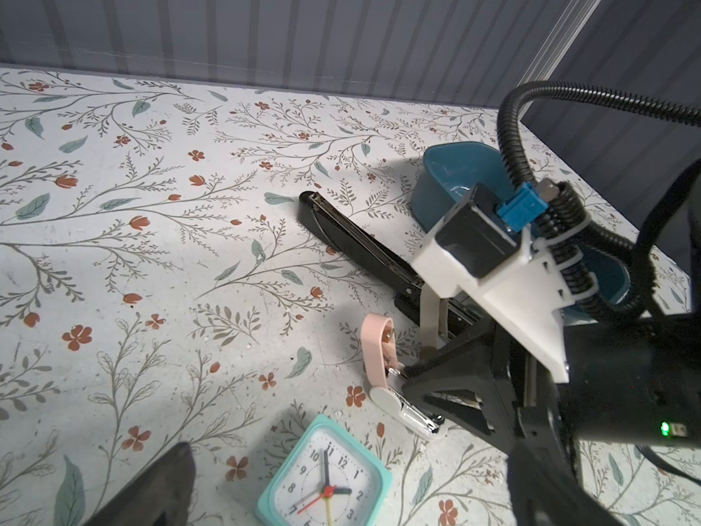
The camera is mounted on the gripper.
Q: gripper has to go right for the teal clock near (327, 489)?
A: No
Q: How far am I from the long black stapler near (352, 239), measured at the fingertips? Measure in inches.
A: Approximately 9.1 inches
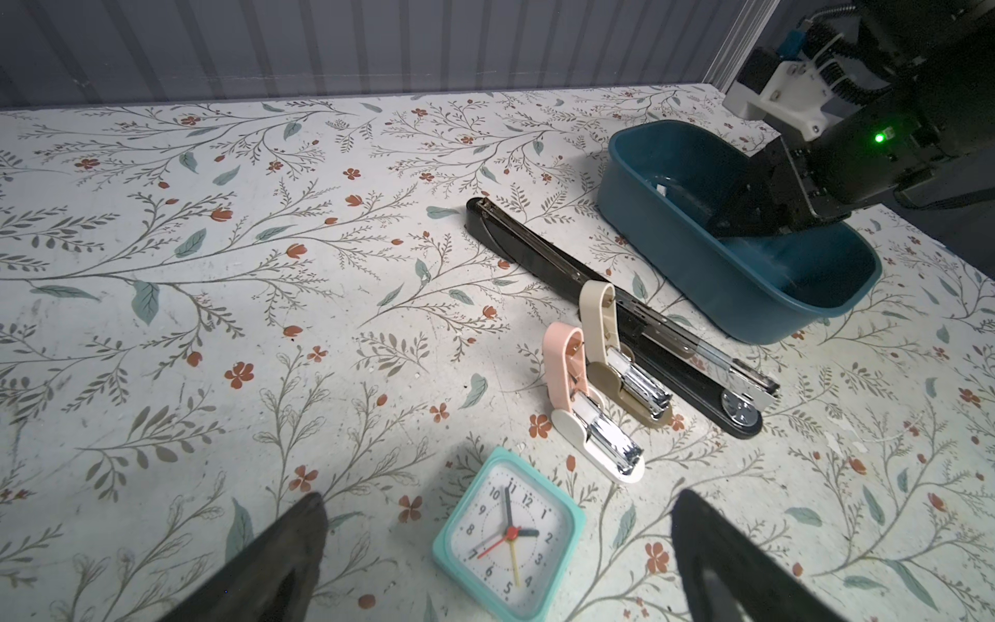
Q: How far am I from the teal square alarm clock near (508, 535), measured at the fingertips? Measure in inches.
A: Approximately 3.9 inches
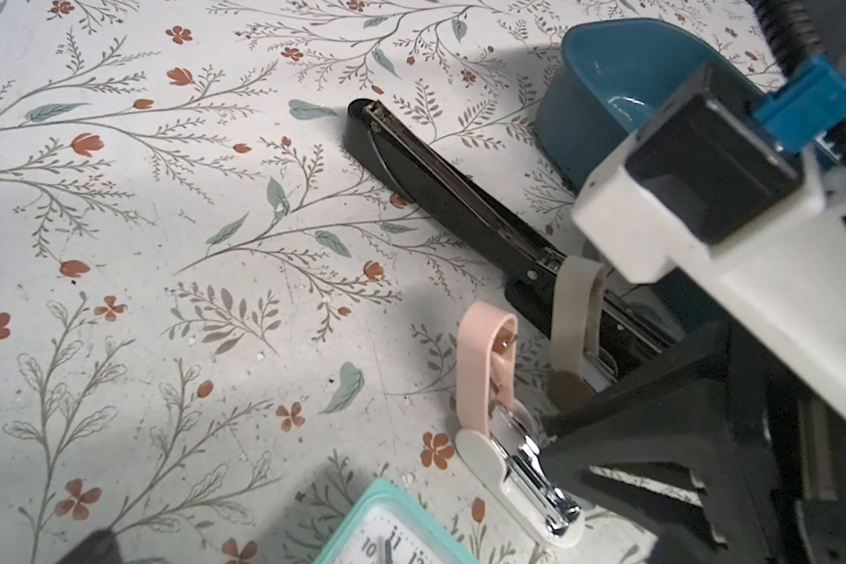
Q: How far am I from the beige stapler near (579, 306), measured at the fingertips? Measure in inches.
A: Approximately 6.8 inches
